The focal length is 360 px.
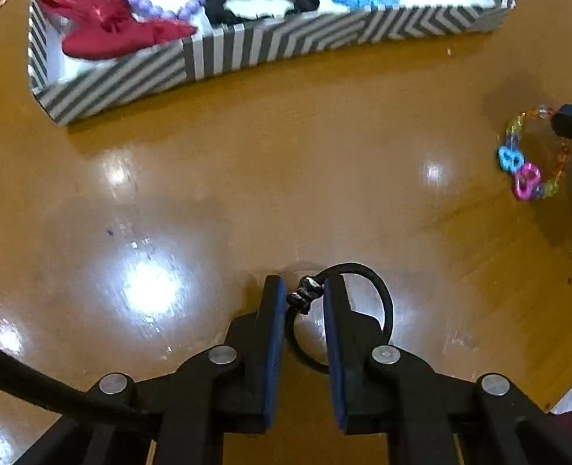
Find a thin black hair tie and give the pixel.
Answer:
(364, 276)

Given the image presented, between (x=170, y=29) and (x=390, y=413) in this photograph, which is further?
(x=170, y=29)

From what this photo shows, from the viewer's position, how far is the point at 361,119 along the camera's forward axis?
18.7cm

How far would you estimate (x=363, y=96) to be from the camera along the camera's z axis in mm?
191

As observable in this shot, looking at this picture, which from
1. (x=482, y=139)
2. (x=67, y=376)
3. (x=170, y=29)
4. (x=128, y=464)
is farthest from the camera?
(x=482, y=139)

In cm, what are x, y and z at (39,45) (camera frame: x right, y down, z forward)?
(-13.6, -9.5, 13.7)

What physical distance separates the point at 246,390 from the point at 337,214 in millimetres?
113

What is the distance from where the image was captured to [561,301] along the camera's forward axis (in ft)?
0.595

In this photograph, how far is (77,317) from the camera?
0.146 m

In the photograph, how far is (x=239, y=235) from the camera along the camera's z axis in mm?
165

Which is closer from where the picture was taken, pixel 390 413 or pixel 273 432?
pixel 390 413

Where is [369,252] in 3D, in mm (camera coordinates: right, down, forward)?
(41, 10, 172)

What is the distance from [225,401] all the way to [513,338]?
178mm

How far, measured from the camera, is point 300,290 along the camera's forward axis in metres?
0.133

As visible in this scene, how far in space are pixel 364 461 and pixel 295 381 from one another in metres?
0.058

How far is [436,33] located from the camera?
207 mm

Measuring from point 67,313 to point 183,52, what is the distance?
13.6 cm

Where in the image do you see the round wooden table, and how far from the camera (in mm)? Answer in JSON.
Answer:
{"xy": [247, 166], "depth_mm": 173}

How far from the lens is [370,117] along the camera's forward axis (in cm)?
18.8
